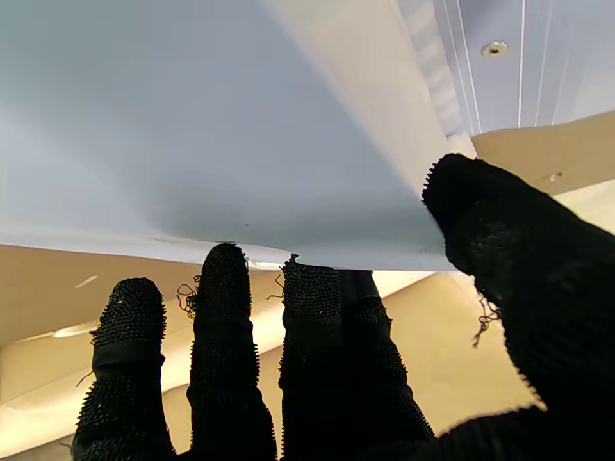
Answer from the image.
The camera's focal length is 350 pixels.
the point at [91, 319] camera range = 17.4 inches
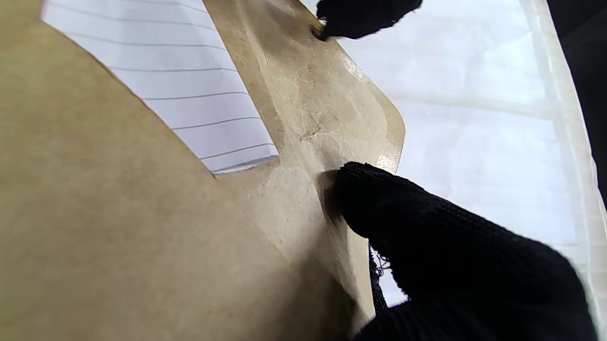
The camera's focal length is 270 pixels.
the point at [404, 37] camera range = 27.7 inches
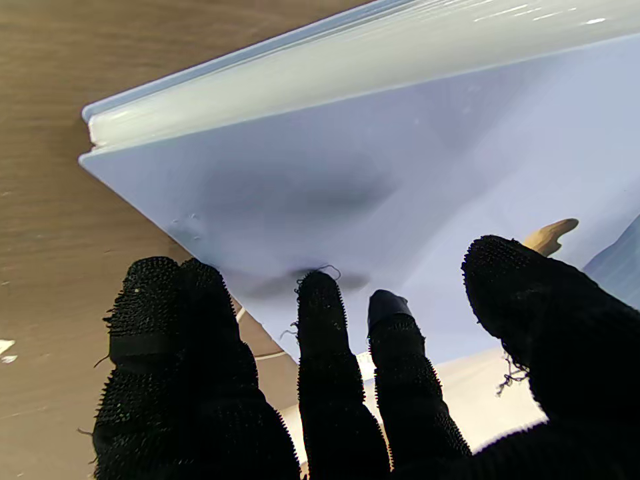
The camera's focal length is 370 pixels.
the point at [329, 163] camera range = 4.5 inches
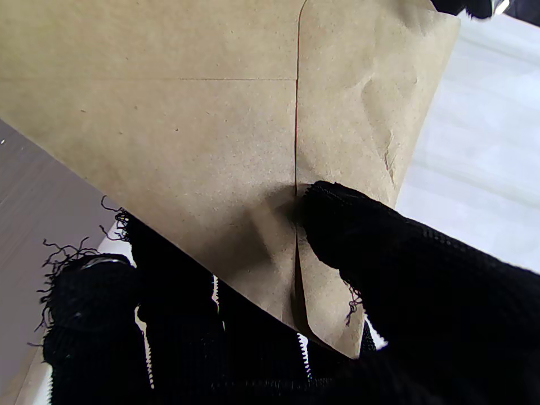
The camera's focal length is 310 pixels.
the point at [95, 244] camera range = 17.6 inches
